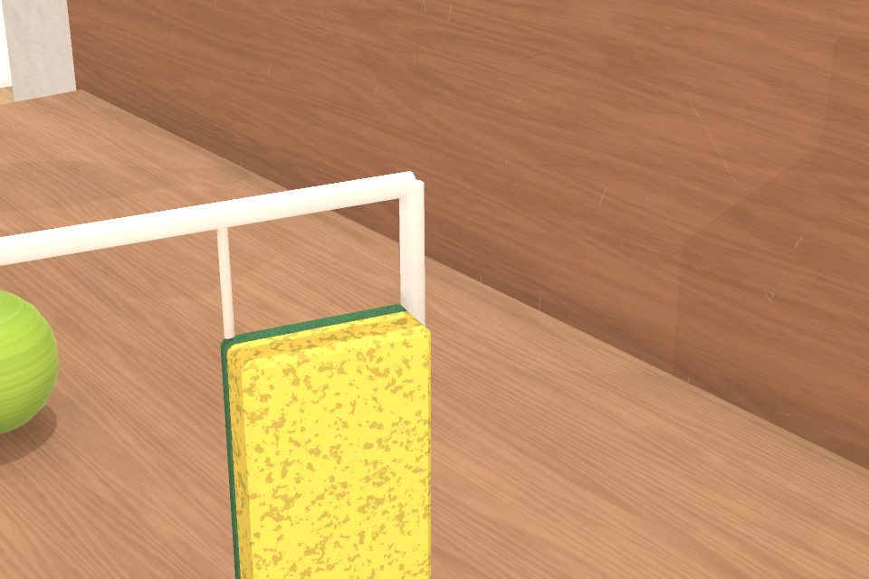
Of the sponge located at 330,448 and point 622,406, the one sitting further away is point 622,406.
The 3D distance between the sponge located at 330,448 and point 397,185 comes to 9.5 centimetres.
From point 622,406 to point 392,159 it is 28.3 centimetres.
